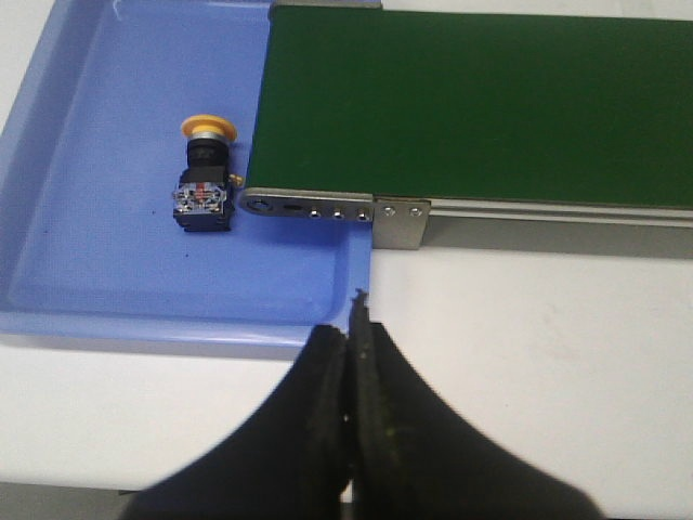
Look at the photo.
**Along the viewing direction, how far away is the green belt @ 476,108 (cm)? Tell me briefly.**
Close to 33.2cm.

**The green belt @ 476,108 is how far from the button @ 204,177 (cm)? Tell me briefly.**
Somewhere around 18.3cm.

**Estimate the distance between the camera and the blue tray @ 65,163. I need it in cm. Tell me briefly.**
Its depth is about 39.7cm.

**Find the depth of the button @ 204,177. I need it in cm. Tell me briefly.**
Approximately 36.1cm.

**Of the surface at 53,192 and the surface at 11,381, which has the smaller depth? Tell me briefly.**
The closer one is the surface at 11,381.

**Tell me the distance from the camera to the surface at 3,48. I need it in cm. Tell me briefly.**
The surface at 3,48 sits about 44.8cm away.

